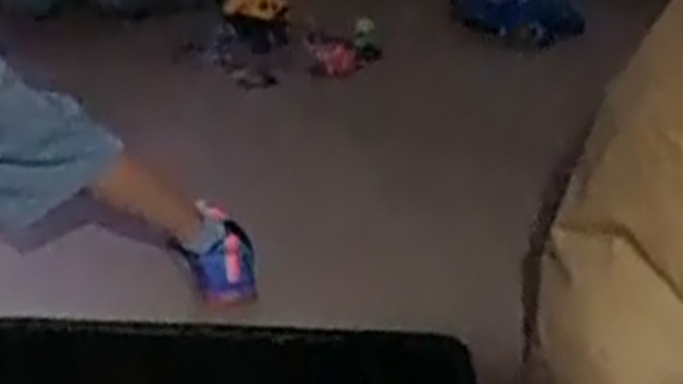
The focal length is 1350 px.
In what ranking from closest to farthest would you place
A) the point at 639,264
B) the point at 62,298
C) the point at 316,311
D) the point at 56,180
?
1. the point at 639,264
2. the point at 56,180
3. the point at 62,298
4. the point at 316,311

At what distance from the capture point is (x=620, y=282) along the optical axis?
5.019 feet

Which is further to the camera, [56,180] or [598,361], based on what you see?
[56,180]

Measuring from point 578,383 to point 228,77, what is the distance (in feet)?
4.494

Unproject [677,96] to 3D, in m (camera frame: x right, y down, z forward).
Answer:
(0.380, -0.108, 1.502)

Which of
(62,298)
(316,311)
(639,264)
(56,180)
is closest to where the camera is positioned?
(639,264)

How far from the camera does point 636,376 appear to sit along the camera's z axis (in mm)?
1536

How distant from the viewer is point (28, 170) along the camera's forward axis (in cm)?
169.9

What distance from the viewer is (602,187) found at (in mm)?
1518

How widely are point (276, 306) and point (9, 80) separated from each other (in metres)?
1.206

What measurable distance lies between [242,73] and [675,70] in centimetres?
139.0

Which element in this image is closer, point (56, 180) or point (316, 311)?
point (56, 180)

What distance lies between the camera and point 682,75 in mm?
1498

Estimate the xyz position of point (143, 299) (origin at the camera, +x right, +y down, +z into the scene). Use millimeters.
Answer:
(-340, 185, 2372)

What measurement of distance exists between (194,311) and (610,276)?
41.17 inches

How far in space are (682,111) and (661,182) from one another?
85 mm

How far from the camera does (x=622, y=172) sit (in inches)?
59.71

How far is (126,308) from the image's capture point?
2351mm

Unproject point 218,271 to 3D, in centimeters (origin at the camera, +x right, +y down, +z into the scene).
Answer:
(-15.9, 10.2, 178.0)

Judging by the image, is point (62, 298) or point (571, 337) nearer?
point (571, 337)

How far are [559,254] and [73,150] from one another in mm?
623

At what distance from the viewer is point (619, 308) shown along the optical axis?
153.4 centimetres
